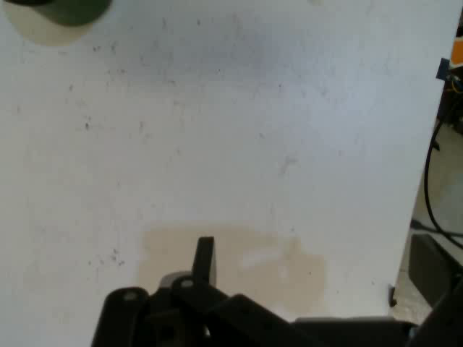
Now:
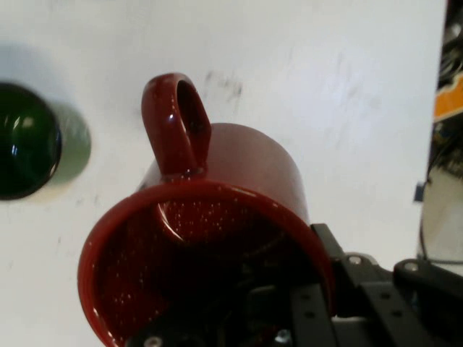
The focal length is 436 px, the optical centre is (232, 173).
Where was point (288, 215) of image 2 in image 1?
out of view
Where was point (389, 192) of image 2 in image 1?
[412, 64]
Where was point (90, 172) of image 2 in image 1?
[110, 16]
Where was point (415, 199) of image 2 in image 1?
[437, 77]
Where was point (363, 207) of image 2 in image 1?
[384, 77]
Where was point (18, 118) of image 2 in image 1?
out of view
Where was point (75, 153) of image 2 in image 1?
out of view
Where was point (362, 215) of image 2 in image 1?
[382, 84]
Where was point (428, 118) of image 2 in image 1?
out of view
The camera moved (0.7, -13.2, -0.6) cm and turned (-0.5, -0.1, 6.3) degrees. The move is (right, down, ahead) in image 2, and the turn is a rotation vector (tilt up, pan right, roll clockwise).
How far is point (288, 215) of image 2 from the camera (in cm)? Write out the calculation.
In image 1: out of view, so can't triangulate
Depth by eye ≈ 13.1 cm
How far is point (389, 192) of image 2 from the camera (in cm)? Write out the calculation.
In image 1: (412, 64)
Lens distortion: small
With the camera's turn undone = (412, 64) rotated by (0.5, 0.1, -6.3) degrees = (400, 41)
Disparity in y = 41 - 192 = -151 px
Pixels from centre = 41 - 173 = -132 px
Depth = (focal length × move down - pixels from centre × move ahead) / disparity = (436 × (-13.2) - (-132) × (-0.6)) / (-151) = (-5755.2 - 79.2) / (-151) = -5834.4 / (-151) = 38.6 cm
